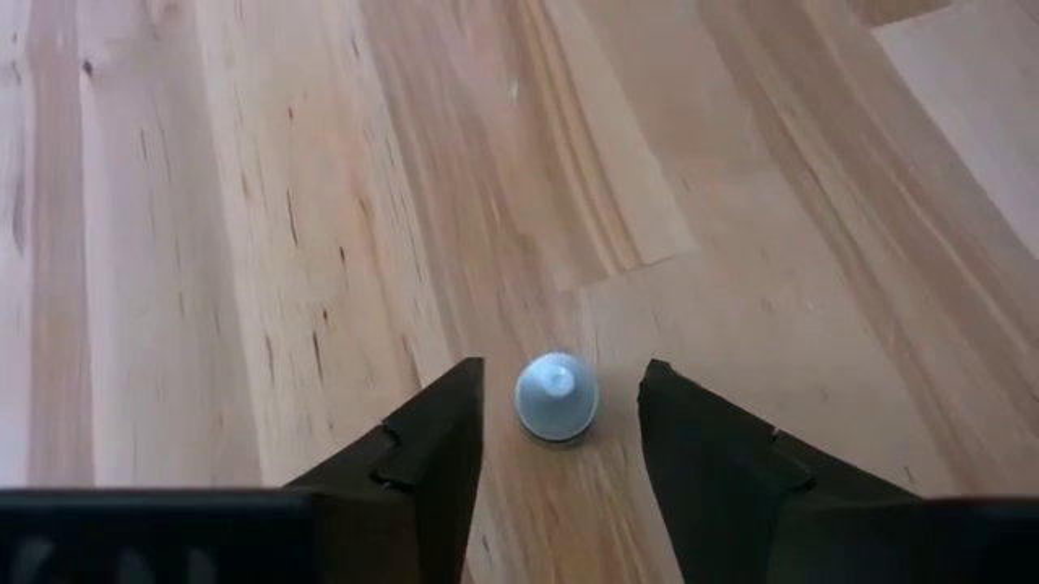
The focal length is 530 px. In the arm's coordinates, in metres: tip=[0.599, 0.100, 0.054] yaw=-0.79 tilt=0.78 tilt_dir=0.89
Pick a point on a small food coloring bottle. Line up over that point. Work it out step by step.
Small food coloring bottle: at (556, 398)
Spot straight below the gripper: (572, 387)
Error right in the image: about -0.003 m
Error up in the image: about -0.006 m
Image right, in the arm's axes = (cos(yaw), sin(yaw)) = (cos(-0.79), sin(-0.79)) = (0.704, -0.710)
Image up, in the arm's axes = (-sin(yaw), cos(yaw)) = (0.710, 0.704)
Move = error right * image right + error up * image up = -0.003 * (0.704, -0.710) + (-0.006) * (0.710, 0.704) = (-0.006, -0.002) m
Goal = tip + move = (0.599, 0.100) + (-0.006, -0.002) = (0.593, 0.098) m
Length of the move = sqrt((-0.006)^2 + (-0.002)^2) = 0.006 m
Lined up to begin with (within 0.02 m)? 0.006 < 0.02, so yes
